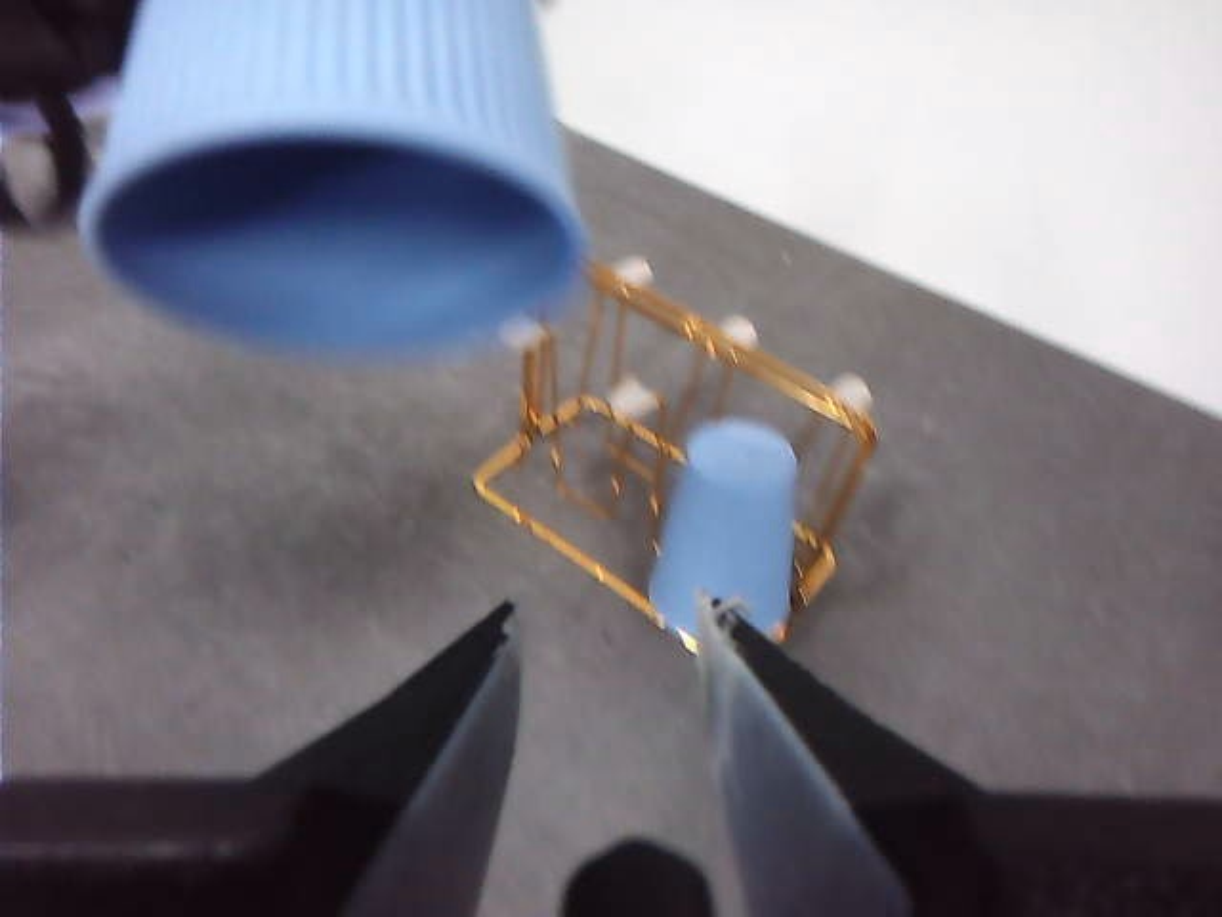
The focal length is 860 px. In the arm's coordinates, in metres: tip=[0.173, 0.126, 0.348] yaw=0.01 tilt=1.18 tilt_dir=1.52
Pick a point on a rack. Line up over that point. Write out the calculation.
Rack: pixel (573, 556)
Spot straight below the gripper: below the image
Error right in the image ≈ 0.020 m
Error up in the image ≈ 0.280 m
Image right, in the arm's axes = (cos(yaw), sin(yaw)) = (cos(0.01), sin(0.01)) = (1.000, 0.010)
Image up, in the arm's axes = (-sin(yaw), cos(yaw)) = (-0.010, 1.000)
Move = error right × image right + error up × image up = 0.020 × (1.000, 0.010) + 0.280 × (-0.010, 1.000) = (0.017, 0.280) m
New position = tip + move = (0.173, 0.126) + (0.017, 0.280) = (0.190, 0.406) m
Length of the move = √(0.017² + 0.280²) = 0.281 m
Lined up already (within 0.02 m)? 0.281 ≥ 0.02, so no
